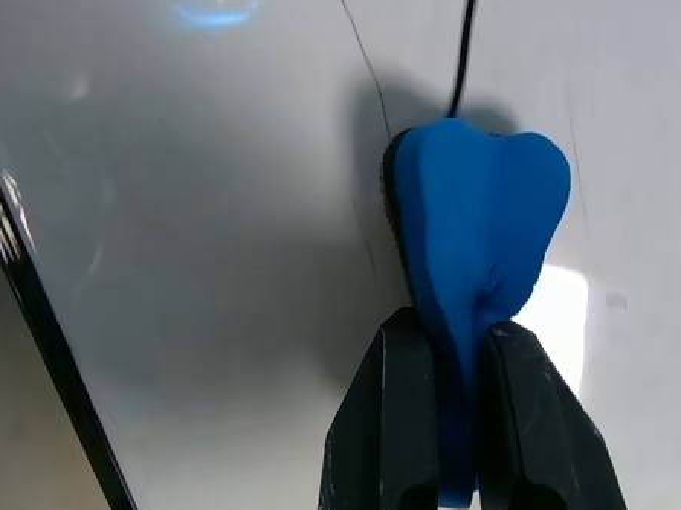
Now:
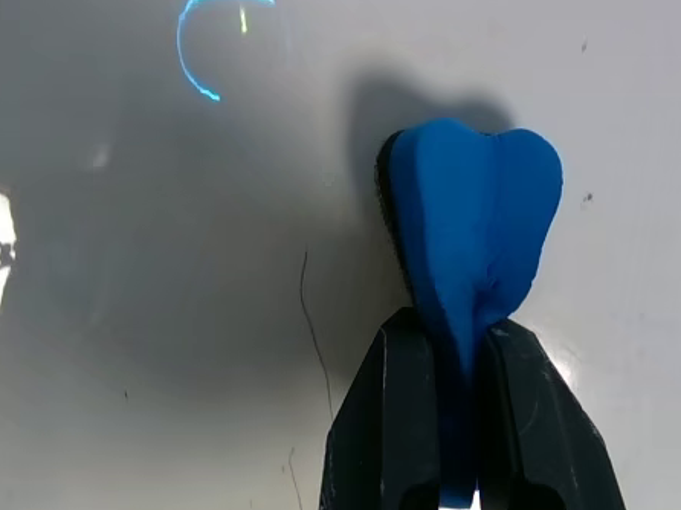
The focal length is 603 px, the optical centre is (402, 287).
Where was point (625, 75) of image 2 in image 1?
out of view
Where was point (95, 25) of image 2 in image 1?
out of view
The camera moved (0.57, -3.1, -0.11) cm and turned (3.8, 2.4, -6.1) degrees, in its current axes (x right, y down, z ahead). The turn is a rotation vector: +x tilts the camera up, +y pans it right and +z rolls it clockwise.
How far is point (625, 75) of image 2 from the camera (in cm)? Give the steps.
Same point in image 1: out of view, so can't triangulate
Estimated depth ≈ 12.9 cm
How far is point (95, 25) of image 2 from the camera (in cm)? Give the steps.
Same point in image 1: out of view, so can't triangulate
Estimated depth ≈ 10.5 cm
